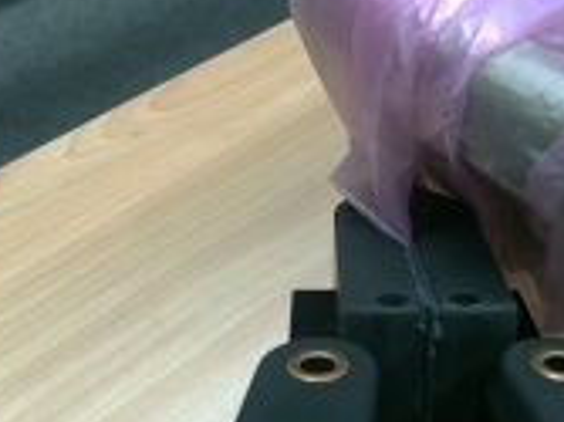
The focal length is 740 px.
Question: How much deeper does the point at (221, 140) sit in the image than the point at (184, 275), in millimetres? Tell me briefly.
Answer: Around 54 mm, I think.

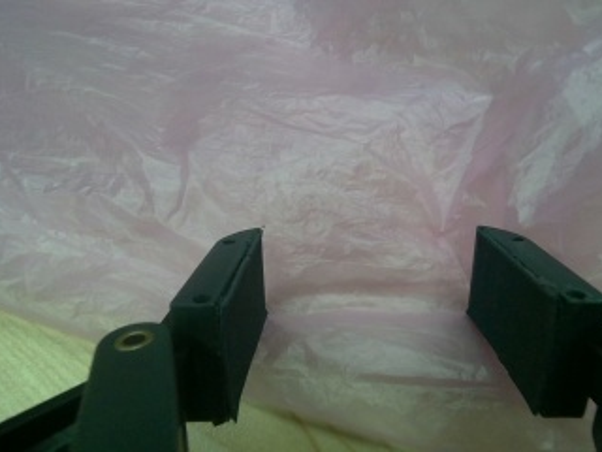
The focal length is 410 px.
Question: How much deeper does the point at (76, 159) sit in the image than the point at (273, 300), in millimetres? Tell me briefly.
Answer: Around 32 mm, I think.

